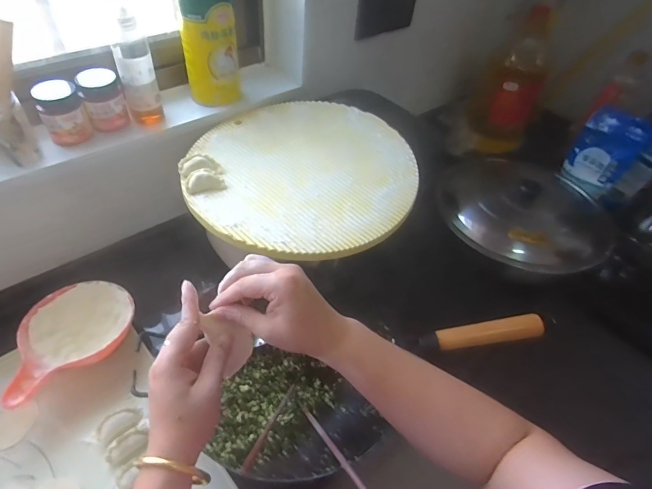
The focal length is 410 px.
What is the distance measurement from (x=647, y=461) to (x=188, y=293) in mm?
1085

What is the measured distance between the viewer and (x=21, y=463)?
529 mm

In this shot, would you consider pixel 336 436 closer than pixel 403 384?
No

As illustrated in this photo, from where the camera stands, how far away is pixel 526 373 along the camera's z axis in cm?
103.2

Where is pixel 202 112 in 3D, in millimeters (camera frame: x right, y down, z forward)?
(-246, -256, 794)

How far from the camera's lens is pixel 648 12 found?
91.7 cm

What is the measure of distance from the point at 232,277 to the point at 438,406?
0.214 meters

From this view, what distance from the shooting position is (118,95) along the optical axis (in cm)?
69.2

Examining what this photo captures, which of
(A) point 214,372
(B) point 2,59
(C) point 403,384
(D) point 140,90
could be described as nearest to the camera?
(A) point 214,372

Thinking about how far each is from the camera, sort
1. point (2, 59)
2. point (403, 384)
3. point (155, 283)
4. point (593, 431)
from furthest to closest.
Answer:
point (593, 431) → point (155, 283) → point (2, 59) → point (403, 384)

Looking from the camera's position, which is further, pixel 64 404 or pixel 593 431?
pixel 593 431

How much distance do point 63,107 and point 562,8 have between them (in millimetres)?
1141

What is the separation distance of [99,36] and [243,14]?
28.8 cm

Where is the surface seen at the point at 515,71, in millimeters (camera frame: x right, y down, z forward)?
(451, -414, 1024)

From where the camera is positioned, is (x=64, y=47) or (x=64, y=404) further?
(x=64, y=47)

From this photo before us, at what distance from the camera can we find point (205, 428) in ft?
1.011

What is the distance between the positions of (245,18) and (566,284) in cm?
86.7

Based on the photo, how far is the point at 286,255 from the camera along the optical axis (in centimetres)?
57.7

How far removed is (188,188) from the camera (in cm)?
63.6

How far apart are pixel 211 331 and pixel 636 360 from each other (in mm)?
873

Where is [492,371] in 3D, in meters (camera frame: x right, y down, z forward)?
(0.438, 0.341, 1.092)

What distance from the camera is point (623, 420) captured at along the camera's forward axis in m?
0.917

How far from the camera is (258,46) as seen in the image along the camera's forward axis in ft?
2.959
